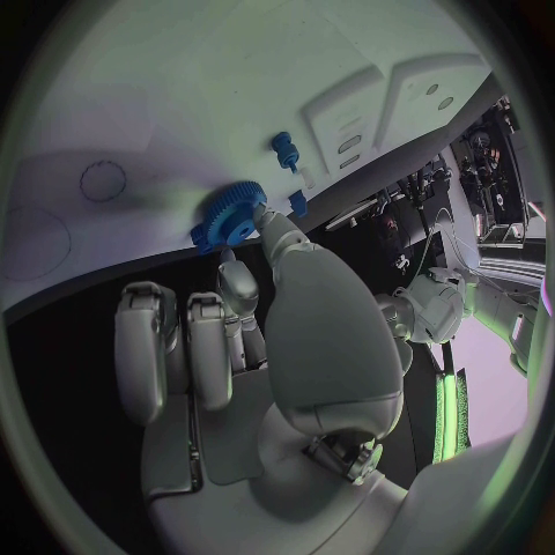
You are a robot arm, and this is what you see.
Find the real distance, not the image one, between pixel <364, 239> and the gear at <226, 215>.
Roughly 235.8 centimetres.
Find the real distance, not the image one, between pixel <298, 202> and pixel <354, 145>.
Roughly 9.0 centimetres.
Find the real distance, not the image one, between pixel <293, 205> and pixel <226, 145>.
Roughly 13.4 centimetres.
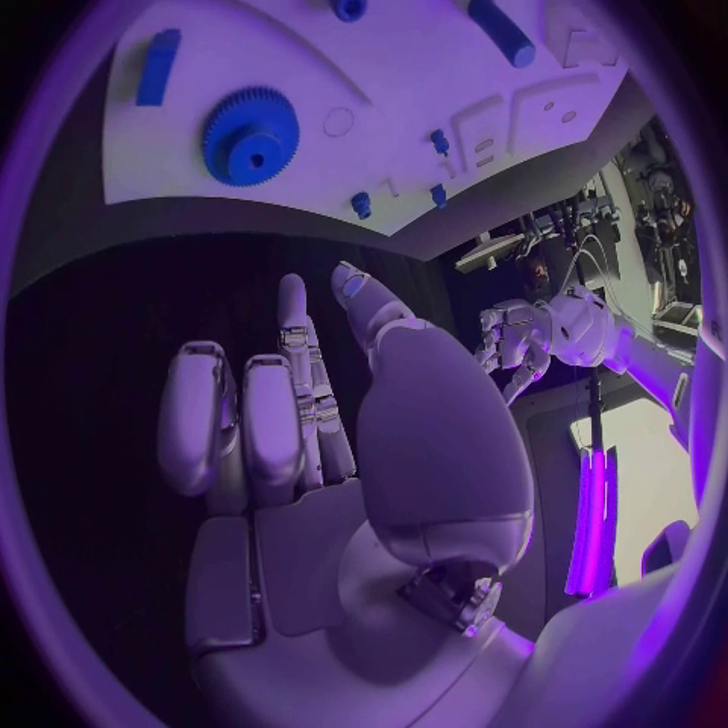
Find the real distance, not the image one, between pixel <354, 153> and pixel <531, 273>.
Roughly 222.8 centimetres.
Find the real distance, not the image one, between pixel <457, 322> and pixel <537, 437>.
Roughly 146.6 centimetres.
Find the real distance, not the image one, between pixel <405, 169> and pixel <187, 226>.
Roughly 23.3 centimetres.
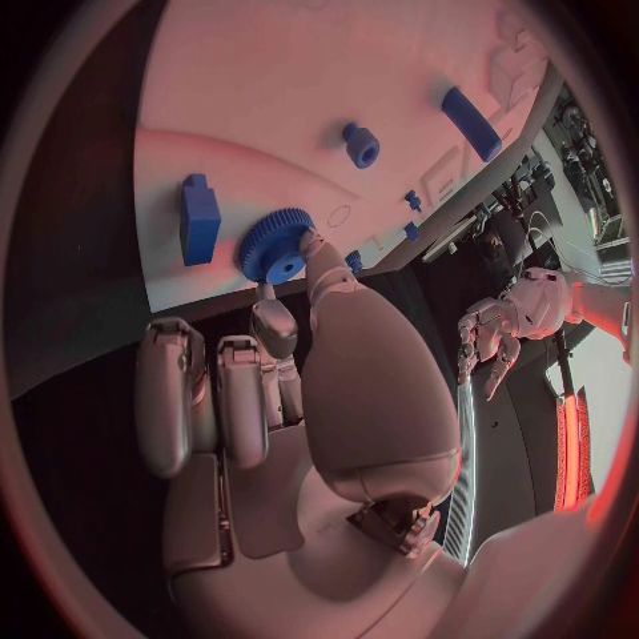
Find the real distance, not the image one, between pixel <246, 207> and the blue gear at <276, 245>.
Roughly 3.0 centimetres.
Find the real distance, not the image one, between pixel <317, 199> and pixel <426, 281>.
Roughly 254.8 centimetres.
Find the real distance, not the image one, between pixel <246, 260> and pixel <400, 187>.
Roughly 15.7 centimetres.
